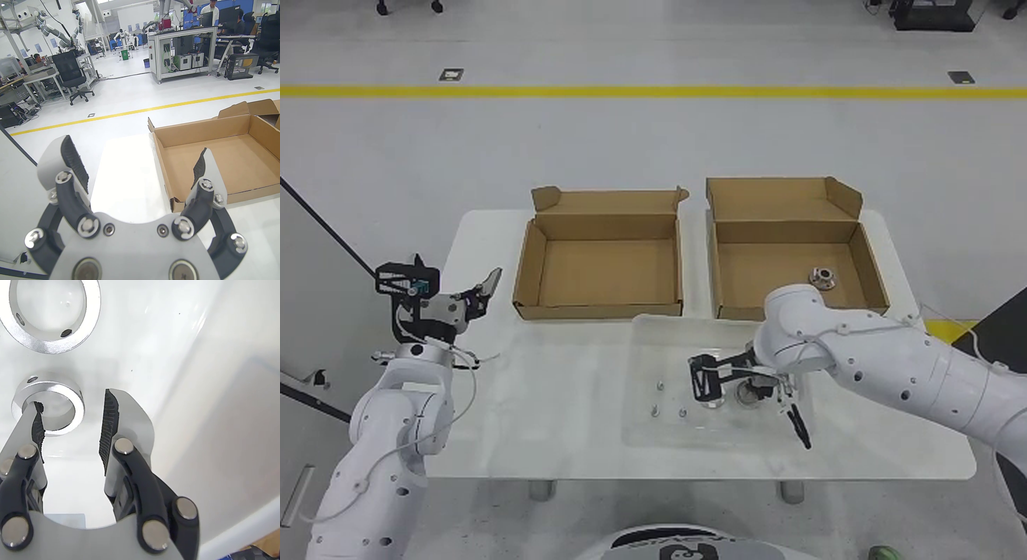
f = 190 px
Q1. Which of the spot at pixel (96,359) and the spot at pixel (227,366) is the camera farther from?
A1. The spot at pixel (227,366)

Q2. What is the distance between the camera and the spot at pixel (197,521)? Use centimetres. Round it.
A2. About 8 cm

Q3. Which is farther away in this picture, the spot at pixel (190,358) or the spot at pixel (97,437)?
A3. The spot at pixel (97,437)

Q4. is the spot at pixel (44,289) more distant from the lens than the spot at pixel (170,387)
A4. No

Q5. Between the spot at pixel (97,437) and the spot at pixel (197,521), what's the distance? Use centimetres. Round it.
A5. About 11 cm

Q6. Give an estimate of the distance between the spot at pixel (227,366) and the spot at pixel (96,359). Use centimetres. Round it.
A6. About 11 cm

